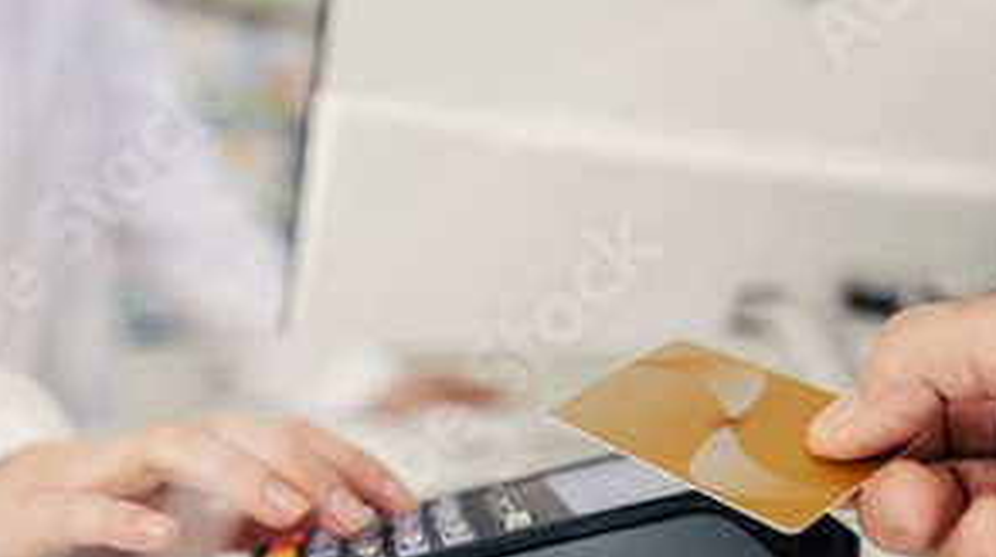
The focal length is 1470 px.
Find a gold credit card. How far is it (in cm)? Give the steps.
Pixel: (722, 433)
Opposite edges: (593, 385), (861, 483)
Apparent span = sqrt((861 - 593)^2 + (483 - 385)^2) = 285 px
True span ≈ 7.4 cm
Distance = focal length * true span / apparent span = 1470 * 7.4 / 285 = 38.2 cm
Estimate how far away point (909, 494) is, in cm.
36.0
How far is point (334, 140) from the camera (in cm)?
49.4
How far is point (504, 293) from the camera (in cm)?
55.5
